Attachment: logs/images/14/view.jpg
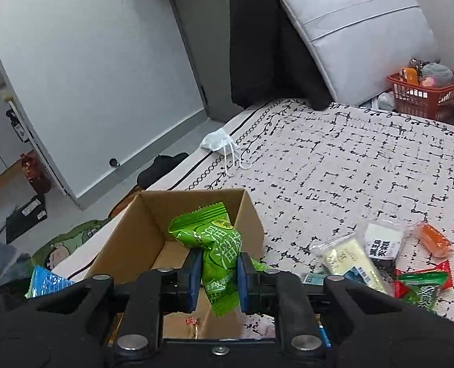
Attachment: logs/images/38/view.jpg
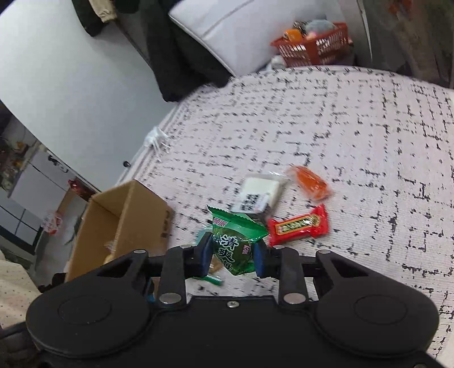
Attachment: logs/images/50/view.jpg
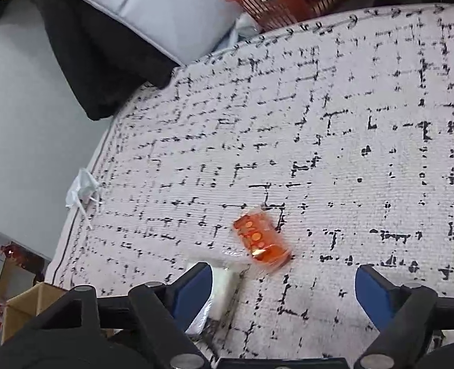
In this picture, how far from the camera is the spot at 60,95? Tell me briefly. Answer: Depth: 132 centimetres.
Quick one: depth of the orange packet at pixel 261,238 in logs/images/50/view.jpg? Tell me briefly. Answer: Estimated at 22 centimetres.
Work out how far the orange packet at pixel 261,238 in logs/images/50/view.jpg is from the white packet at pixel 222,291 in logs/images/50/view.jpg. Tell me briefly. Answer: They're about 5 centimetres apart.
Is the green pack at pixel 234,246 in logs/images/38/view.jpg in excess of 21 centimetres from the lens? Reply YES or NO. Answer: NO
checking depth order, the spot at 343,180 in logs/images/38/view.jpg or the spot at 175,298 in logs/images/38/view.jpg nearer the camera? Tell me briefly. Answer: The spot at 175,298 in logs/images/38/view.jpg is nearer the lens.
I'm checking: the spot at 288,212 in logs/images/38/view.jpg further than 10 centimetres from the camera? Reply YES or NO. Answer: YES
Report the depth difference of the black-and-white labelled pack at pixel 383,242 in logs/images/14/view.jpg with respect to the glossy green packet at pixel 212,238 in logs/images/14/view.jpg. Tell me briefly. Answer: The black-and-white labelled pack at pixel 383,242 in logs/images/14/view.jpg is farther by 15 centimetres.
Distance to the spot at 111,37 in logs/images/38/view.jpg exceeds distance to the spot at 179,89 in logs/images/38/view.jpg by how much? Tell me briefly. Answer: It's 46 centimetres farther away.
